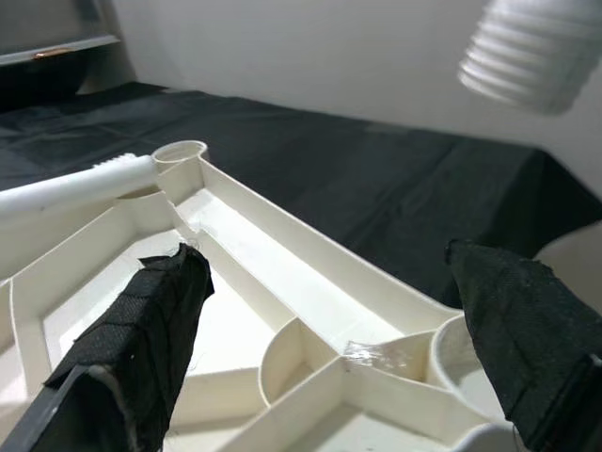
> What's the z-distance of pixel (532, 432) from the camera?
7 cm
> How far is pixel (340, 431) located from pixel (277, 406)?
3 cm
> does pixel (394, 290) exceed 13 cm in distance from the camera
Yep
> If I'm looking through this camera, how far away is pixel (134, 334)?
6 cm
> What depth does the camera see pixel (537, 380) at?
7 cm
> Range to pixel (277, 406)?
14 cm
